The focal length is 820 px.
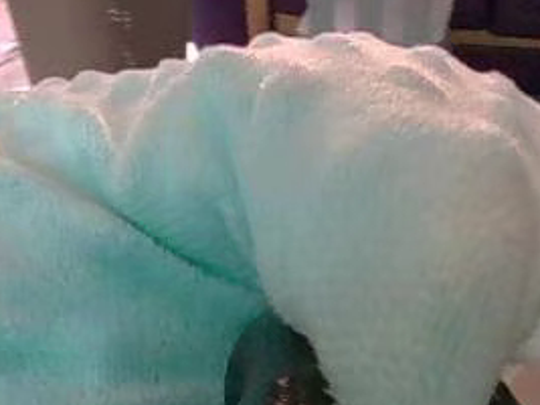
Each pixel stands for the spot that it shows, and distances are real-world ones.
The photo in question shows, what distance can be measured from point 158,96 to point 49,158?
0.022 metres

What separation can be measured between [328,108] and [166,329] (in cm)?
3.9

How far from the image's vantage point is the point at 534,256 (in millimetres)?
72

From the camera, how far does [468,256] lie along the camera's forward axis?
6.6 cm

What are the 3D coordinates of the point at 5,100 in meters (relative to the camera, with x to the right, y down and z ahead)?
(-0.045, -0.017, 0.144)

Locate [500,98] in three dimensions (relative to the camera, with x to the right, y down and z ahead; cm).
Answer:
(3.0, -1.3, 10.8)

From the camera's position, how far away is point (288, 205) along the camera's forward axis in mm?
80

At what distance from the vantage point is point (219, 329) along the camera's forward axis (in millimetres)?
108

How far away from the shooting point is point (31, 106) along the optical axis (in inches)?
5.43

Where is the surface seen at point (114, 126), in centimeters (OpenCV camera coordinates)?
(-2.4, -1.1, 13.0)

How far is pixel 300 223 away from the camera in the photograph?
76mm

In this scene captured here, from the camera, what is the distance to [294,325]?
73 mm

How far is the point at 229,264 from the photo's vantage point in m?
0.107

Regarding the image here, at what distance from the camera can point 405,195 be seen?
70 millimetres
